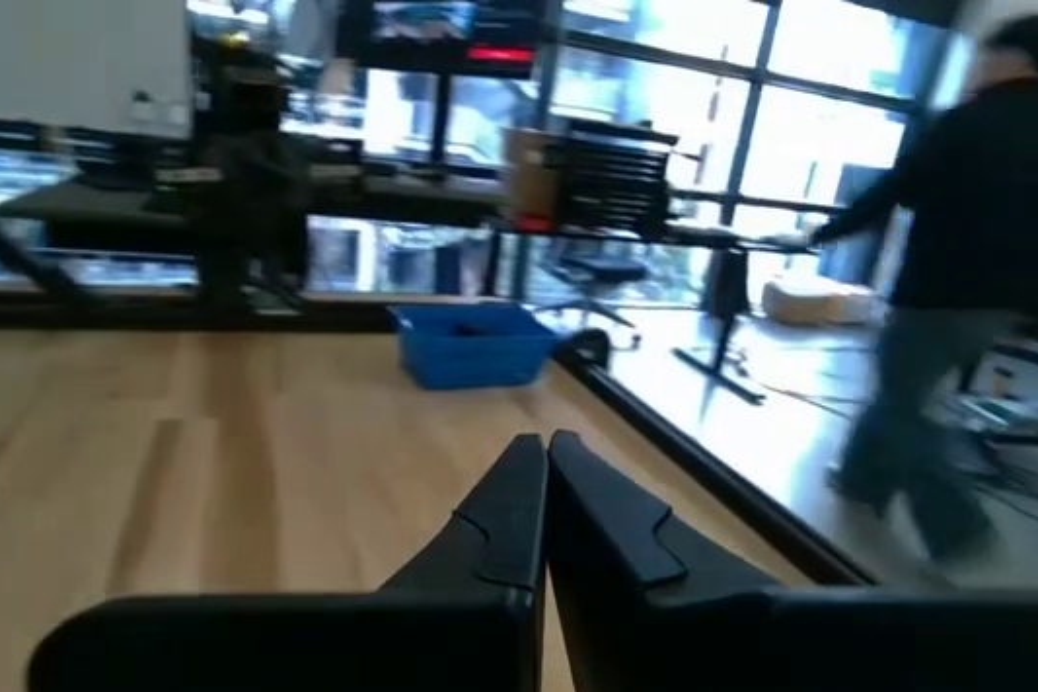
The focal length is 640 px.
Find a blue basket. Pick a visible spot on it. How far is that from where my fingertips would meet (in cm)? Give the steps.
Where the fingertips would meet: pixel (552, 458), depth ≈ 10.9 cm
Blue basket: pixel (493, 359), depth ≈ 63.4 cm
Forward = object depth − fingertip depth = 63.4 − 10.9 = 52.5 cm
Right of the fingertips ≈ -0.8 cm
Down from the fingertips ≈ -0.9 cm
Straight-line distance = √(forward² + right² + down²) = √(52.5² + (-0.8)² + (-0.9)²) = 52.5 cm
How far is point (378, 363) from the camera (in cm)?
67.5
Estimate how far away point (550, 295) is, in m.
3.87
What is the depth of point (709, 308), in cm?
398.8
